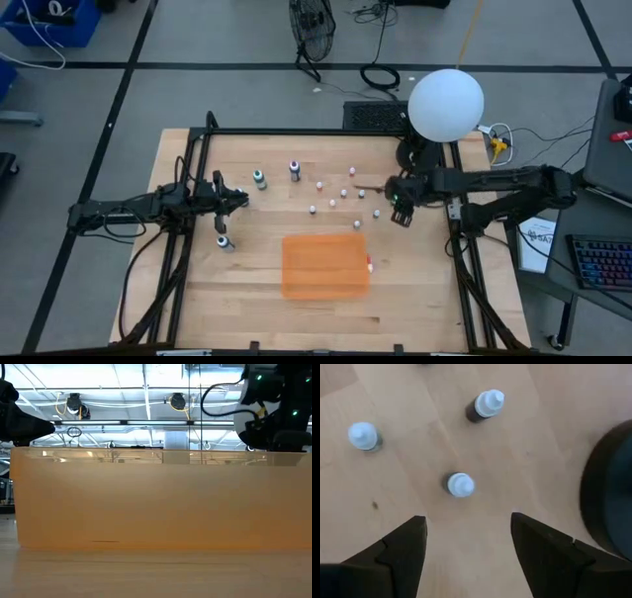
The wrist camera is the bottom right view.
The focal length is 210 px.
you're the gripper. is the pale-capped bottle at (461, 486) less than 30 millimetres from your fingertips? Answer in JSON.
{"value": false}
